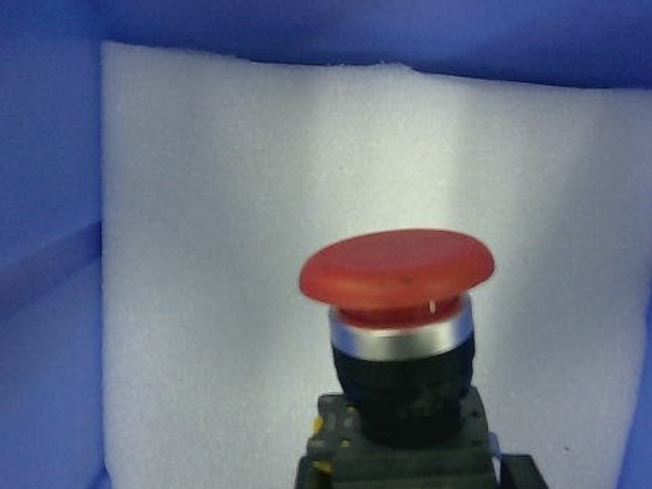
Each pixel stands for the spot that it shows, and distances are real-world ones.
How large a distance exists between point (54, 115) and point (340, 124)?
8.1cm

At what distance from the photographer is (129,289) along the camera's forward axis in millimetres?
225

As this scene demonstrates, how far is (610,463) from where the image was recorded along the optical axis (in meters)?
0.233

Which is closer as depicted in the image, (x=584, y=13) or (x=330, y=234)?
(x=584, y=13)

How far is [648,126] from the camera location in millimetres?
207

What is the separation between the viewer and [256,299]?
0.225 meters

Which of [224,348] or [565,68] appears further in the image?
[224,348]

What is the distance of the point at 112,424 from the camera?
9.26 inches

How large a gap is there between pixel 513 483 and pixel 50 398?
0.422 ft

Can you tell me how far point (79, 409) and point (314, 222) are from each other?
3.68 inches

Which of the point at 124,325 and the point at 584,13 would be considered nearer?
the point at 584,13

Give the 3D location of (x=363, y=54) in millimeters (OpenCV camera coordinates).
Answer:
(11, -57, 202)

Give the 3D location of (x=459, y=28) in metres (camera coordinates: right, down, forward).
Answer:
(0.037, -0.060, 0.185)

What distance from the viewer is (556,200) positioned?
213 mm

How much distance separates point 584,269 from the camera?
21.8cm

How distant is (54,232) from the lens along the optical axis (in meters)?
0.188

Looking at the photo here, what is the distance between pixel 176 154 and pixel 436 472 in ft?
0.420

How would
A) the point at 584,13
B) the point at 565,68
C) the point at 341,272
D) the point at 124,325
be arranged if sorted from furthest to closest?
the point at 124,325 > the point at 565,68 > the point at 584,13 > the point at 341,272

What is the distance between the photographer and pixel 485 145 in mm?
210

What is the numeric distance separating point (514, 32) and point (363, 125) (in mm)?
53

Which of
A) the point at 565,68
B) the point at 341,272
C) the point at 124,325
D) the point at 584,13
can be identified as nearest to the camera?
the point at 341,272

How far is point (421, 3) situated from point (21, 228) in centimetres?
11.7

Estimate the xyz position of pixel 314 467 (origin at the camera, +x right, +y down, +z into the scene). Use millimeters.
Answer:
(-2, 48, 146)
